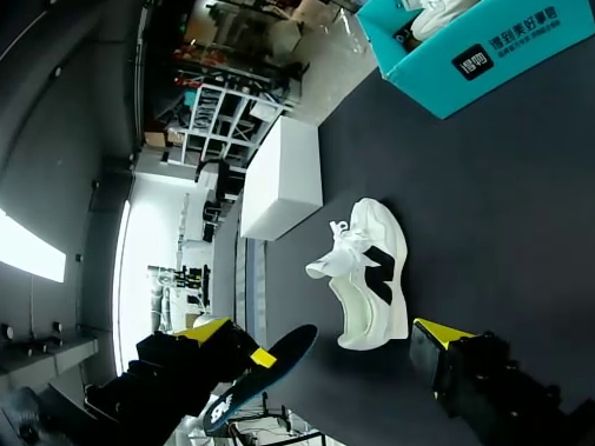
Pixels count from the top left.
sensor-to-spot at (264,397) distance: 5.5 feet
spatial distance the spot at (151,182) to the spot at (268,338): 15.2 feet
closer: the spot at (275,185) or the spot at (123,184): the spot at (275,185)
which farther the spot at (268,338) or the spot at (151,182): the spot at (151,182)
